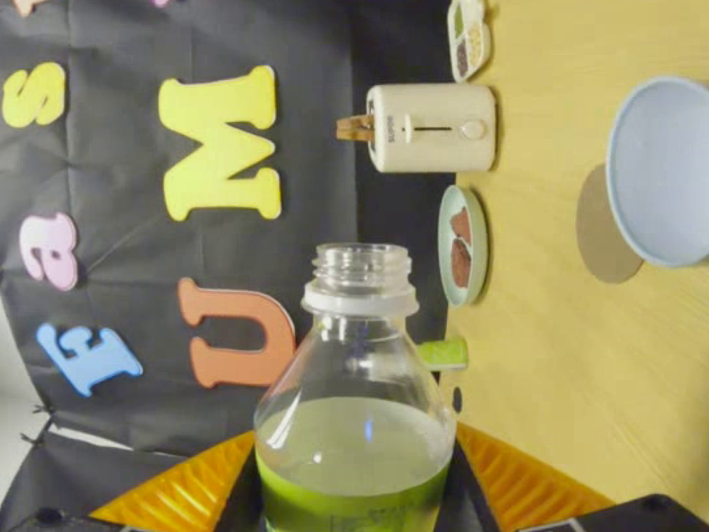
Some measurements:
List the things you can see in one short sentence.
I can see a clear bottle of green liquid, a toaster, a divided tray, a plate of food, a light blue dish and colourful letters on a dark backdrop.
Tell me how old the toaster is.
I can't tell the toaster's age from this photo.
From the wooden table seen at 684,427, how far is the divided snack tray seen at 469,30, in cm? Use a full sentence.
The wooden table seen at 684,427 and the divided snack tray seen at 469,30 sit about 59 cm from each other.
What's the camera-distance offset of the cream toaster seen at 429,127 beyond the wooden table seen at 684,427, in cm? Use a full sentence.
Compared with the wooden table seen at 684,427, the cream toaster seen at 429,127 is farther from the lens by 31 cm.
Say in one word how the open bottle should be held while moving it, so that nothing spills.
Upright
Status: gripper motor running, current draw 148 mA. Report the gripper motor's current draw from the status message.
The gripper motor's current draw is 148 mA.
